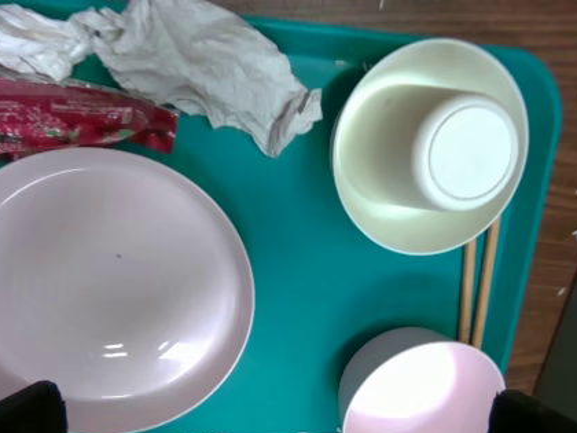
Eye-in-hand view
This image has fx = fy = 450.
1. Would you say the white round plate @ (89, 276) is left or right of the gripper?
Easy: left.
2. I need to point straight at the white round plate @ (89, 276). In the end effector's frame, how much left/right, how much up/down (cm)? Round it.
It's 12cm left and 7cm down in the gripper's frame.
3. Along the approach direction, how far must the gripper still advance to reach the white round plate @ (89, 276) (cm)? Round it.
Around 17cm to go.
